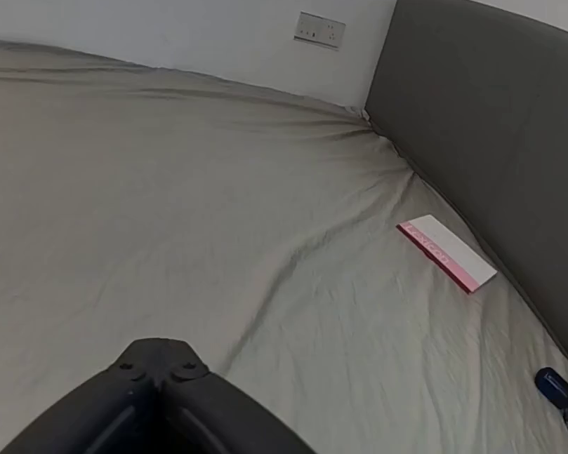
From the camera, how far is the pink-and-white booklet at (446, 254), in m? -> 0.804 m
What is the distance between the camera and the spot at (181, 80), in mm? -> 1169 mm
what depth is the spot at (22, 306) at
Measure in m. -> 0.379 m
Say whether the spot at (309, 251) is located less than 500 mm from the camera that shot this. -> No
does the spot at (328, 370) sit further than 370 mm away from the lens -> Yes
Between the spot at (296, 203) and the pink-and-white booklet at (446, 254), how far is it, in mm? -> 333 mm
